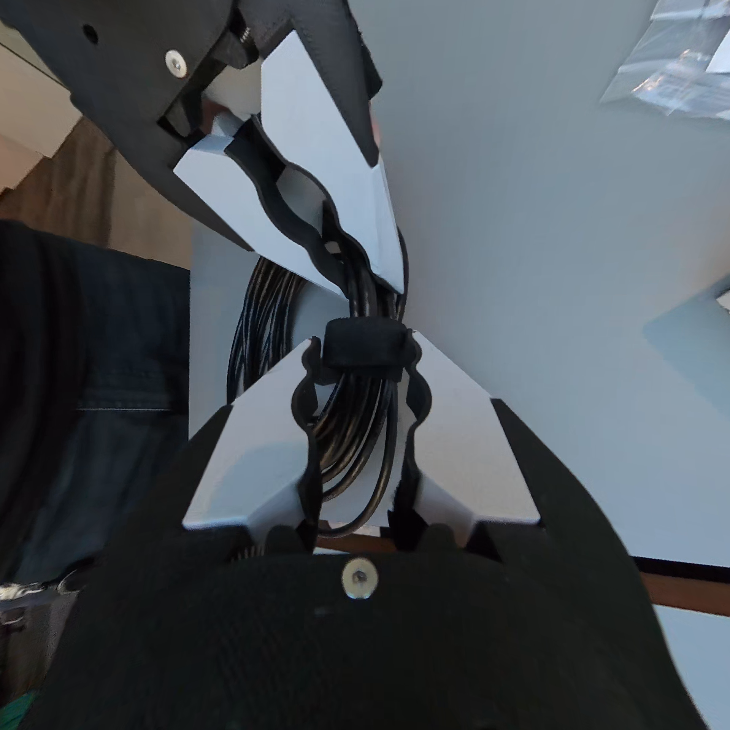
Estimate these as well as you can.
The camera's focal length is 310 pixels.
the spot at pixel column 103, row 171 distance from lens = 235.5 centimeters.
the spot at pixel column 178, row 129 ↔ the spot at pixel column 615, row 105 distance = 22.9 centimeters.
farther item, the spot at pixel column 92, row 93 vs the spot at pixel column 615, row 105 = The spot at pixel column 615, row 105.
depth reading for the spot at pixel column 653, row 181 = 16.3 centimeters.
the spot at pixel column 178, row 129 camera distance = 10.6 centimeters.
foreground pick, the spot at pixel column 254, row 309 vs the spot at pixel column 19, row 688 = The spot at pixel column 254, row 309.
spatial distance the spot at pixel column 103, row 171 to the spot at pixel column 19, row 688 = 376.4 centimeters.
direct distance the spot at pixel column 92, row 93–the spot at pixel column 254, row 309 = 17.6 centimeters.
